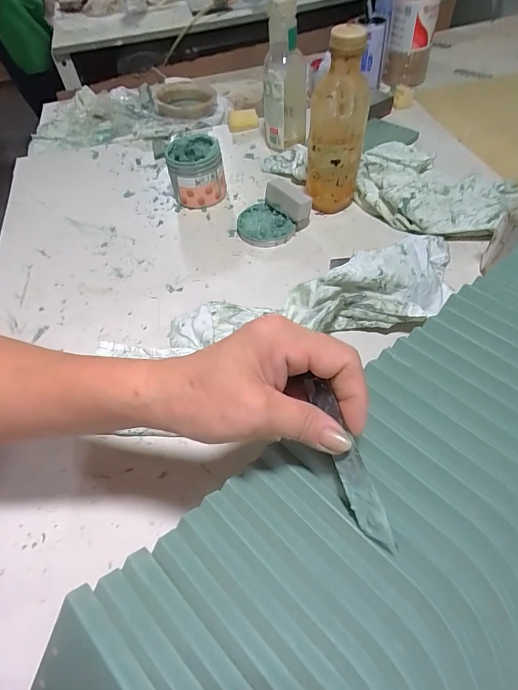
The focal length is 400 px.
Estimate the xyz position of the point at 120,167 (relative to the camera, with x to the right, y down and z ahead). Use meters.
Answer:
(-0.245, -0.313, 0.702)

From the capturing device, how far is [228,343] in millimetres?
212

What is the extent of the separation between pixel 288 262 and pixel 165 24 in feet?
4.166

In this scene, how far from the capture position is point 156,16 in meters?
1.310

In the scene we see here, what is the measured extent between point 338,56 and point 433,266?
10.11 inches

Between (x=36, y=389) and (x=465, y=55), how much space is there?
116.1cm

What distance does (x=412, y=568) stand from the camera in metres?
0.210

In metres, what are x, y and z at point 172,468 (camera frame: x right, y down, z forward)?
(-0.081, 0.115, 0.370)

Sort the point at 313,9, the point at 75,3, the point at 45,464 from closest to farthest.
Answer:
the point at 45,464
the point at 313,9
the point at 75,3

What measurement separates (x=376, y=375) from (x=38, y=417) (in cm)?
22.2

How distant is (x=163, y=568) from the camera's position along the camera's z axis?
21.9 centimetres

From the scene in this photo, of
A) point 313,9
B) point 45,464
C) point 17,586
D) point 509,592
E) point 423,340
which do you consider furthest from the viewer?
point 313,9

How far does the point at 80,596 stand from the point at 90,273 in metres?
0.425

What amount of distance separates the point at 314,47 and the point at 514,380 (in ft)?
3.236

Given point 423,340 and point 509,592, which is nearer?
point 509,592

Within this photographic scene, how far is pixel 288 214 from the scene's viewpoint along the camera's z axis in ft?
1.795

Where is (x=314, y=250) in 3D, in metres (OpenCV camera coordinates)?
(0.076, -0.129, 0.541)

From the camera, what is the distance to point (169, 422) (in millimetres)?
217

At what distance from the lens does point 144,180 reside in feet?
2.211

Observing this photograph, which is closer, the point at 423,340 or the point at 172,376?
the point at 172,376

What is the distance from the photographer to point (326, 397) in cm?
22.4

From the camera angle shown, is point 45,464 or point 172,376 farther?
point 45,464

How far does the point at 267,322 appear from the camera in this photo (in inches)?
8.16
